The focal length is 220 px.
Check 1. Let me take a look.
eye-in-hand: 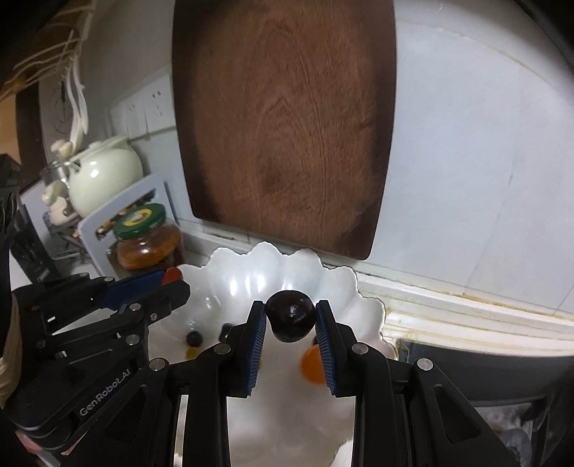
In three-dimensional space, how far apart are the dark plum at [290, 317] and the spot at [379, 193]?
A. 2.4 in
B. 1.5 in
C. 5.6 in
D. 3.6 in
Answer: C.
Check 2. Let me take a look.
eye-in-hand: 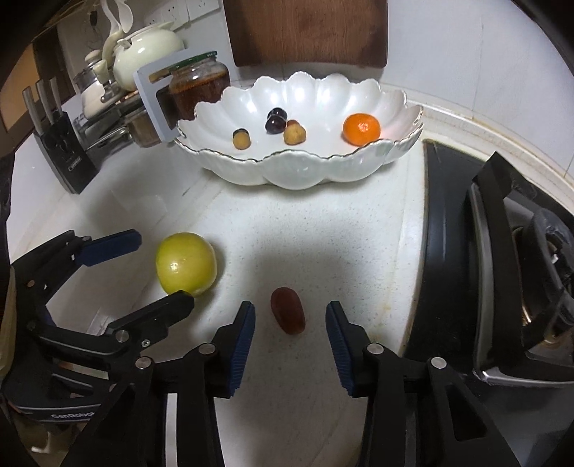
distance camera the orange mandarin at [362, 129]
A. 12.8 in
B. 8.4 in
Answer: B.
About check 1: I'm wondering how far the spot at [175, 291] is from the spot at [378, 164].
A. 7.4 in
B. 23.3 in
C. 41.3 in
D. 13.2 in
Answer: A.
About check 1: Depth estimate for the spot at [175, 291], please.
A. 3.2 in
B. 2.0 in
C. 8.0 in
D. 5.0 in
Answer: D.
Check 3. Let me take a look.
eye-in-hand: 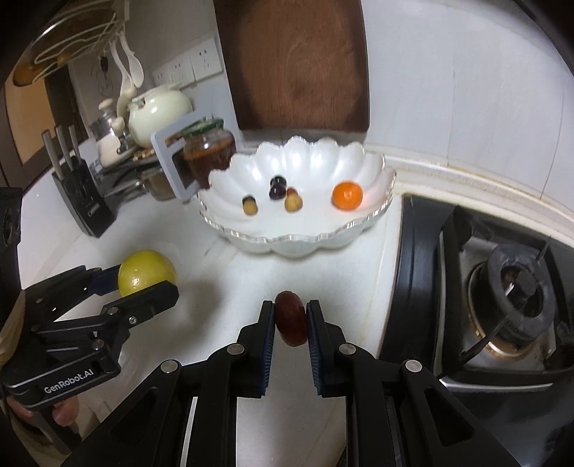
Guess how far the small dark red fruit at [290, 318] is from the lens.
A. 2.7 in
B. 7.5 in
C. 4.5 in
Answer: C.
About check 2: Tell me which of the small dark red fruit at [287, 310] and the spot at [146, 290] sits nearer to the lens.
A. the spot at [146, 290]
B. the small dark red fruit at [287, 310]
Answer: B.
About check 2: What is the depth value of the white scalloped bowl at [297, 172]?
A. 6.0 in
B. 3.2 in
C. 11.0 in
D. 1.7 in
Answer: A.
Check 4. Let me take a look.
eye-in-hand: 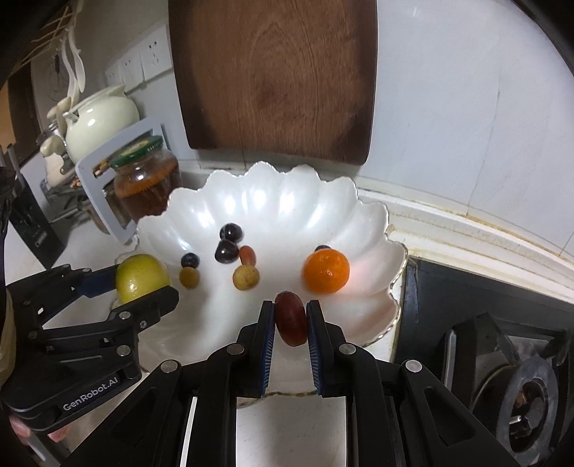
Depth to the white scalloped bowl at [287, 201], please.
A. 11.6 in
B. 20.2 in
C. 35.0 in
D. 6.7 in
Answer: A.
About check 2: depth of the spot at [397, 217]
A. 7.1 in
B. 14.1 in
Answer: A.
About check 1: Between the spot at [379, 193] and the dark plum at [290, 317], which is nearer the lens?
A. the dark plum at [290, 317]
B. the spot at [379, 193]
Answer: A.
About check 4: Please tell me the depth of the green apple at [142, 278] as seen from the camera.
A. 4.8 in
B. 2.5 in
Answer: A.
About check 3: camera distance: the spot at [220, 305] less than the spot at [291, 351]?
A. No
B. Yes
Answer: A.
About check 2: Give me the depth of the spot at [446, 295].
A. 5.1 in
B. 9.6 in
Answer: A.
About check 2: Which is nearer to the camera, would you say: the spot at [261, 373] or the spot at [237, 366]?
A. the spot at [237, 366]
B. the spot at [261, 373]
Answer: A.
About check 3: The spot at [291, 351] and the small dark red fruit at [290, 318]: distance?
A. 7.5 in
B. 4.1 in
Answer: B.
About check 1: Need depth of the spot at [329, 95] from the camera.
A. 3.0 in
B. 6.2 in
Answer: B.
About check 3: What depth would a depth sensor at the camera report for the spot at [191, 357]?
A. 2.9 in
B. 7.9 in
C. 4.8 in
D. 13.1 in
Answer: B.
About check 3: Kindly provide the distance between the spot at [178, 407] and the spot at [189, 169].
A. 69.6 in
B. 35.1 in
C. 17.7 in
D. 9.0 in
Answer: C.
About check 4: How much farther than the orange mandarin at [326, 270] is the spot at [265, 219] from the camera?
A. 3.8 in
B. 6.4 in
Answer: A.
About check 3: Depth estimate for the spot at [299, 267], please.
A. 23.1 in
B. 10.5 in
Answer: B.
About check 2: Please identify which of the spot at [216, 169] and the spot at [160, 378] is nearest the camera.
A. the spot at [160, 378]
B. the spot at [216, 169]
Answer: A.
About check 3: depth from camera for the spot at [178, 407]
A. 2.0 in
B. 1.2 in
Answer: A.
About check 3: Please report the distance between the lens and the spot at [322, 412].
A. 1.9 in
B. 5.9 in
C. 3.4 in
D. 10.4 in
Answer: B.
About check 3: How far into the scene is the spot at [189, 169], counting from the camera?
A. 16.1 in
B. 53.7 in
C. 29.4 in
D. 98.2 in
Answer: A.
